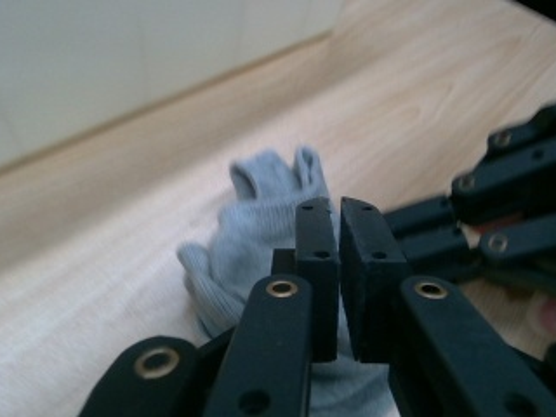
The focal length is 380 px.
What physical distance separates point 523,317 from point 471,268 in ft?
0.226

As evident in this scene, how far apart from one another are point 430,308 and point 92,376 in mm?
107

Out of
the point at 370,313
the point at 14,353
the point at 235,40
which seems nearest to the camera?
the point at 370,313

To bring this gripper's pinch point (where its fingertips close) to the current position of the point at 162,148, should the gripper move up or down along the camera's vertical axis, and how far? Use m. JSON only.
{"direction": "up", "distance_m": 0.035}

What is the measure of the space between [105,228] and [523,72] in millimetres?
328

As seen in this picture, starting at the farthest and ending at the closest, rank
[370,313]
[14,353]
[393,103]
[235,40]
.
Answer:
[393,103] > [235,40] > [14,353] > [370,313]

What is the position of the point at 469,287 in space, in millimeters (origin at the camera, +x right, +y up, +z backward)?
(84, -35, -160)

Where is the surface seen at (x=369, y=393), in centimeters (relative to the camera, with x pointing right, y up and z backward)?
(2.8, -5.7, -11.5)

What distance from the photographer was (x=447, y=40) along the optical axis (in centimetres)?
30.4

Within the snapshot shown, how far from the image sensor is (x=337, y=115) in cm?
21.7

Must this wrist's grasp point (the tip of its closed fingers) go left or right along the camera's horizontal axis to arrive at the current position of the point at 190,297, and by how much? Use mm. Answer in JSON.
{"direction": "left", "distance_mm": 46}

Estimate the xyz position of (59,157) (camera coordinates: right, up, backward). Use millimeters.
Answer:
(-93, 22, -165)

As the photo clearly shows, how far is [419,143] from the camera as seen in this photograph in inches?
8.45

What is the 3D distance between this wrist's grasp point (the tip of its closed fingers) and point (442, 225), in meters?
0.041

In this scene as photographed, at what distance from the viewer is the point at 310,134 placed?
0.203 m

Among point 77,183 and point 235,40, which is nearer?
point 77,183

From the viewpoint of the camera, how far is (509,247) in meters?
0.103

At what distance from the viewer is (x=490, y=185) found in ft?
0.390

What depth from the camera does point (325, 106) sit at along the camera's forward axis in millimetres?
220

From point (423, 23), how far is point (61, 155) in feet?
0.978

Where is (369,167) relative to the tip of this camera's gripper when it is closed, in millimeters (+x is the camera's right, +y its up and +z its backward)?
(32, 29, -82)

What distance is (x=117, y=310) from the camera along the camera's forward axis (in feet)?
0.429

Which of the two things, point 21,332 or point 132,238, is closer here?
point 21,332

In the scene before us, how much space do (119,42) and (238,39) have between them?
70mm

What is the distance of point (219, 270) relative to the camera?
4.92 inches

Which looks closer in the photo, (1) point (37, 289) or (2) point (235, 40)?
(1) point (37, 289)

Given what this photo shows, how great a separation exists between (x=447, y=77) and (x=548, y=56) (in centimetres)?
13.8
